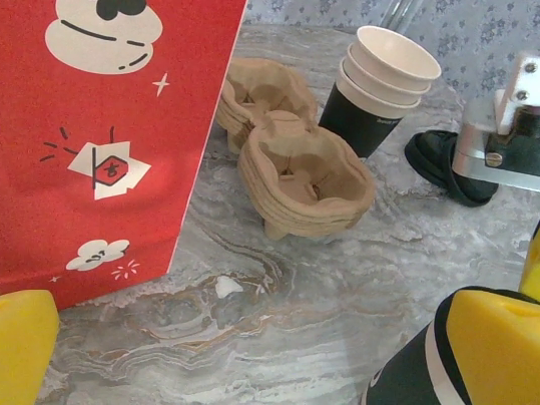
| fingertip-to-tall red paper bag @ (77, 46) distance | 110 millimeters. |
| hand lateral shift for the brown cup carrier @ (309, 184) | 55 millimeters right. |
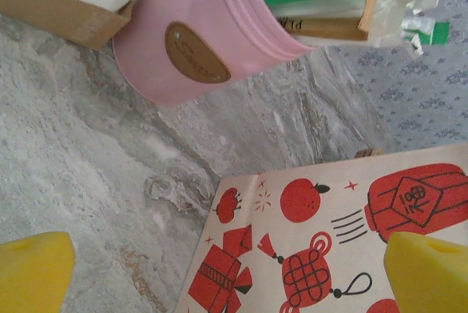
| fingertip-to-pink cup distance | 150 millimeters. |
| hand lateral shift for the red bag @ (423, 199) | 117 millimeters right. |
